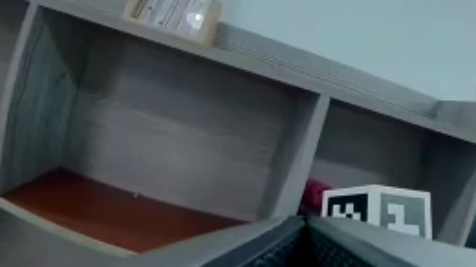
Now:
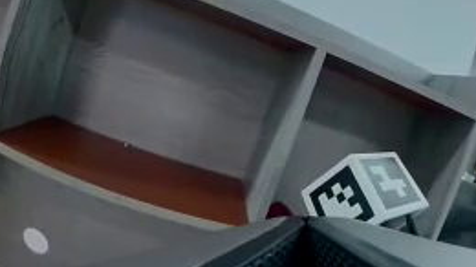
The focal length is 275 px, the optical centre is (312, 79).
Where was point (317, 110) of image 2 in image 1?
[325, 148]
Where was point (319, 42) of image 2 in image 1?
[322, 87]
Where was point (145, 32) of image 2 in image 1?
[148, 82]
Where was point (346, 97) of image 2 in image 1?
[353, 132]
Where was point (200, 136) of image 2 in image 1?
[209, 182]
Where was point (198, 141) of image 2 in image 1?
[208, 188]
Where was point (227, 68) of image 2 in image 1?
[232, 113]
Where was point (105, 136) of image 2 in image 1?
[114, 187]
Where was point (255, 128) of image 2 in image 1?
[264, 171]
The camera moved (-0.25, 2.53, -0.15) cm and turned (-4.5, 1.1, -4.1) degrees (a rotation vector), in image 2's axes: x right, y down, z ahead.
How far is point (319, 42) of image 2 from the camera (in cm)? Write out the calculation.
Same point in image 1: (322, 87)
Lens distortion: small
With the camera's turn undone = (322, 87) rotated by (4.5, -1.1, 4.1) degrees = (317, 66)
Disparity in y = 66 - 42 = 24 px
Pixels from centre = 66 - 79 = -13 px
Depth = (focal length * move down - pixels from centre * move ahead) / disparity = (275 * 2.53 - (-13) * (-0.15)) / 24 = (695.75 - 1.95) / 24 = 693.8 / 24 = 28.9 cm
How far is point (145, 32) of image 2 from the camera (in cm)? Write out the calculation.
Same point in image 1: (148, 82)
Lens distortion: too large to triangulate
Estimated depth ~ 33.9 cm
